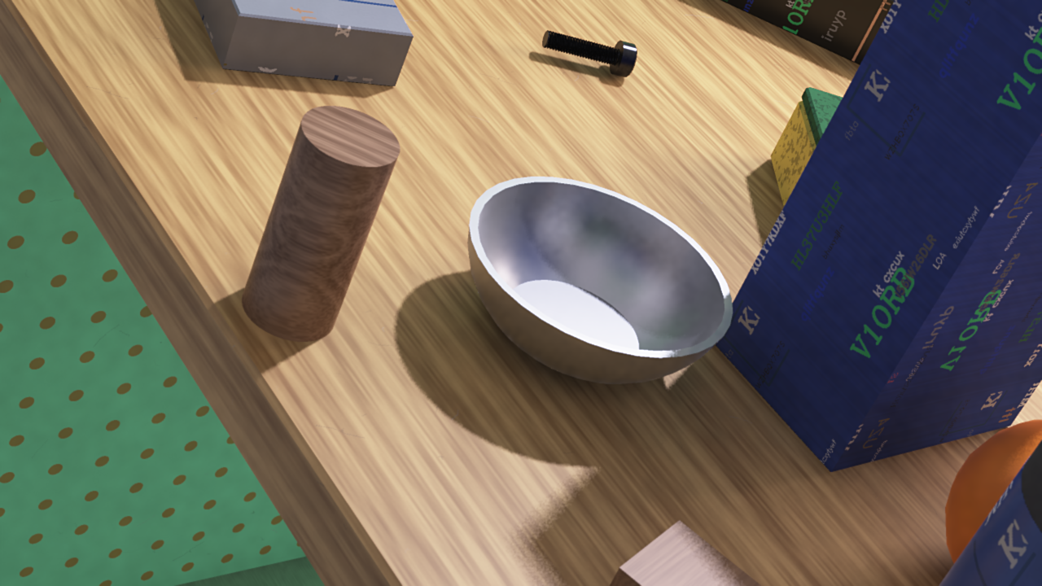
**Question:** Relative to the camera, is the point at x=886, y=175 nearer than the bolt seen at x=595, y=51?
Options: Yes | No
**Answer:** Yes

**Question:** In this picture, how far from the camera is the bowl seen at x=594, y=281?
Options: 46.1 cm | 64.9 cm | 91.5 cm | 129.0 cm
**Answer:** 64.9 cm

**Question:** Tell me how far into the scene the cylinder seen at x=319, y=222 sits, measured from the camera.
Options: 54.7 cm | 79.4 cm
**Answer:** 54.7 cm

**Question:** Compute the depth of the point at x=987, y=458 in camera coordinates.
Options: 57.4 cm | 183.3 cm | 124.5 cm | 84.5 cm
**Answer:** 57.4 cm

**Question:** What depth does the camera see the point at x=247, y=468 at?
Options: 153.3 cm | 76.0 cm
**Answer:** 153.3 cm

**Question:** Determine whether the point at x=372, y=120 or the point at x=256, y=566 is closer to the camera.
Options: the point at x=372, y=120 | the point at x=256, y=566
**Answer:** the point at x=372, y=120

